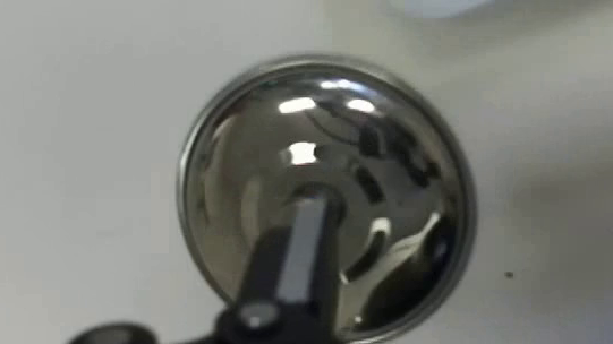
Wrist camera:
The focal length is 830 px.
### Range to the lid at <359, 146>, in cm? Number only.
24.7

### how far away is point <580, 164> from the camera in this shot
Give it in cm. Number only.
23.5

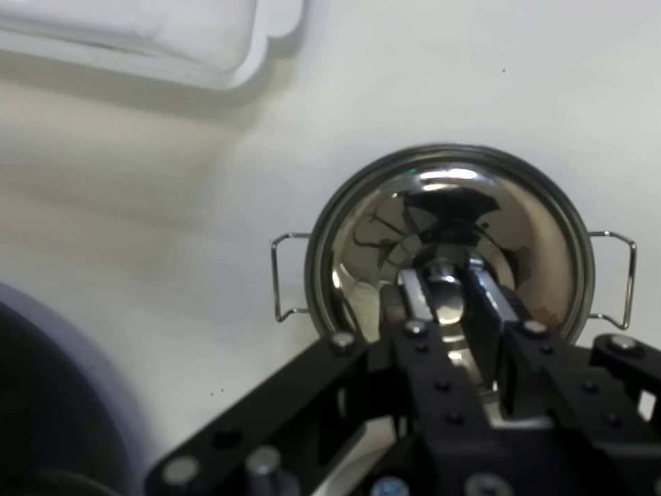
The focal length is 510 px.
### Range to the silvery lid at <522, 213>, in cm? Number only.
17.9

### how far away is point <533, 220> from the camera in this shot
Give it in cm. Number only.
17.9

